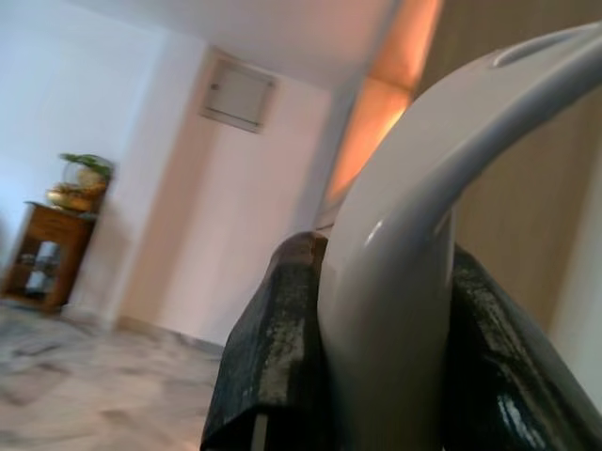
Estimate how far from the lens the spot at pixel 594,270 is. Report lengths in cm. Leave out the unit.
79.4

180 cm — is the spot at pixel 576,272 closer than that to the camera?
Yep.

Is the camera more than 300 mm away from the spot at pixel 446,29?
Yep.

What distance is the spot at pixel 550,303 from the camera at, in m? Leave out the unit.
0.846

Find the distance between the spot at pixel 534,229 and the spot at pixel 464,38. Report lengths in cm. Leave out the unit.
44.3

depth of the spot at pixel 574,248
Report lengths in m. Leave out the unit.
0.831

